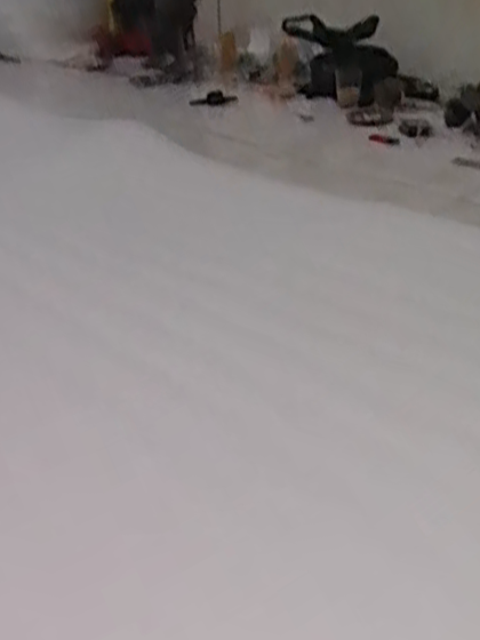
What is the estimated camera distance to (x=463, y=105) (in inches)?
66.16

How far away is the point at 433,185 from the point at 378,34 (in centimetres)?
65.9

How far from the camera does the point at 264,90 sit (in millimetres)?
2241

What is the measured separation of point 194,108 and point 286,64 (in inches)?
12.55

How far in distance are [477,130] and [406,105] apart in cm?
26.6

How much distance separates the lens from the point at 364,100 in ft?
6.457

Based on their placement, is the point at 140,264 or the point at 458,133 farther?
the point at 458,133

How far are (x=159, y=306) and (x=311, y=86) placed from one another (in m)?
1.265

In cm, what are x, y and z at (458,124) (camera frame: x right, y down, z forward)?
(48.6, -43.4, 167.6)

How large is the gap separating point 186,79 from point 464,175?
4.158ft

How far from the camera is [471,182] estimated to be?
4.971ft

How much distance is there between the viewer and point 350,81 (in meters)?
2.007

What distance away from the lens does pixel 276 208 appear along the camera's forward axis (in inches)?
51.97

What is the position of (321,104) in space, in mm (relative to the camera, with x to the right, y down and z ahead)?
(218, -571, 2033)

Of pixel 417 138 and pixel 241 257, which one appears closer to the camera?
pixel 241 257

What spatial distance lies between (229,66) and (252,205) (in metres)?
1.509

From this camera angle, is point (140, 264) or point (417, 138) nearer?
point (140, 264)

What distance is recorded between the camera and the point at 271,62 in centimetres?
235.8

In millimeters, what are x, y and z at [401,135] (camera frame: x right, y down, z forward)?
(372, -423, 1744)

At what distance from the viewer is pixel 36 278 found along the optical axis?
1262 mm

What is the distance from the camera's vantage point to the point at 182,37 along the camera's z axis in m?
2.481
